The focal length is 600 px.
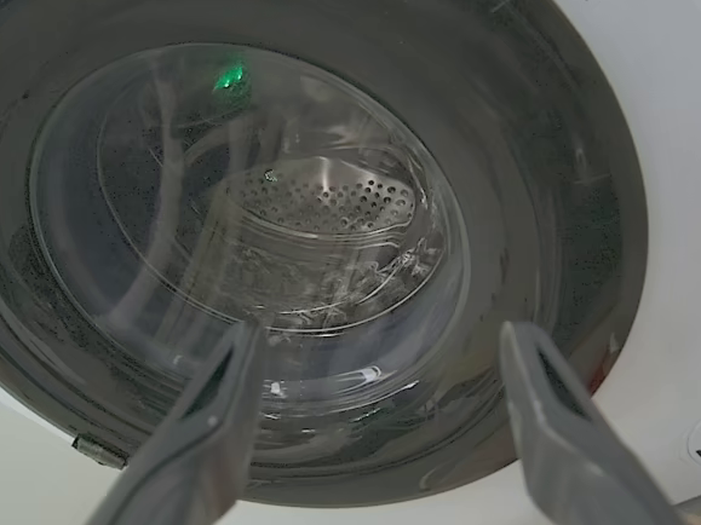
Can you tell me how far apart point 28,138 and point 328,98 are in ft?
0.614

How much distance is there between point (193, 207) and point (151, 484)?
1.292 ft

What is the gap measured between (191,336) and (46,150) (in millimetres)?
188

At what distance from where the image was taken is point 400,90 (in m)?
0.323

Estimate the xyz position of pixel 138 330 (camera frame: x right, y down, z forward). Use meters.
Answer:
(-0.173, 0.056, 0.493)

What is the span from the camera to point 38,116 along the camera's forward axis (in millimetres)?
373

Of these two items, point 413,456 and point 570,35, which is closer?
point 570,35

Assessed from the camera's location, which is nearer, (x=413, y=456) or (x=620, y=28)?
(x=620, y=28)

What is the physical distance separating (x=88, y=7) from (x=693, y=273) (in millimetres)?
398

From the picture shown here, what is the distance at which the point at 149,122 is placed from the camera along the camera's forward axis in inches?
15.85

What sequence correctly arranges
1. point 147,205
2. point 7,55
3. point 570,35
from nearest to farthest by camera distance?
point 570,35 < point 7,55 < point 147,205

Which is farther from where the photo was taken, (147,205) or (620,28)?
(147,205)

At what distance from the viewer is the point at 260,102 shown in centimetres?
39.6

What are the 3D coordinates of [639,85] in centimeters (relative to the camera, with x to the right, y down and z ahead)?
(15.8, -9.7, 32.7)

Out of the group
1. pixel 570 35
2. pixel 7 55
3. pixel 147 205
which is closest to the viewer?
pixel 570 35

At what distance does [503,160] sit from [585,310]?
0.113m

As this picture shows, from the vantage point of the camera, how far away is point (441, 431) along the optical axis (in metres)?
0.460

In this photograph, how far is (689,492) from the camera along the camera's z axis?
537mm

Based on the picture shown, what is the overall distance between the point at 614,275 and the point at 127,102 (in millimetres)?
314

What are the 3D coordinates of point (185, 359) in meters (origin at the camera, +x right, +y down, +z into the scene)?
(-0.139, 0.082, 0.508)

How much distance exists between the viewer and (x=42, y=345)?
0.469m

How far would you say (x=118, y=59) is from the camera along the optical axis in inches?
13.57

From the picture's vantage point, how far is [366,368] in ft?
1.621
